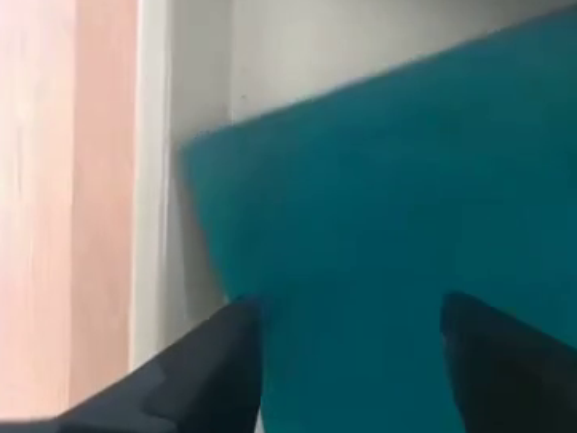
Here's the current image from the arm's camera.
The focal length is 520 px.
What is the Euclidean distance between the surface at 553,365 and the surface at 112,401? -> approx. 0.06 meters
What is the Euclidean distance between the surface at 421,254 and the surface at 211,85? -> approx. 0.07 meters
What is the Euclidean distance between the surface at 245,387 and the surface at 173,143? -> approx. 0.07 meters
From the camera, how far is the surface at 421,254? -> approx. 0.13 meters
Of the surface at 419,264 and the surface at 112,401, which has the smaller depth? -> the surface at 112,401
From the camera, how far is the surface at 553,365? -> approx. 0.07 meters
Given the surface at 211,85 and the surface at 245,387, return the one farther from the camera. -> the surface at 211,85
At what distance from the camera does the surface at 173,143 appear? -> approx. 0.14 meters
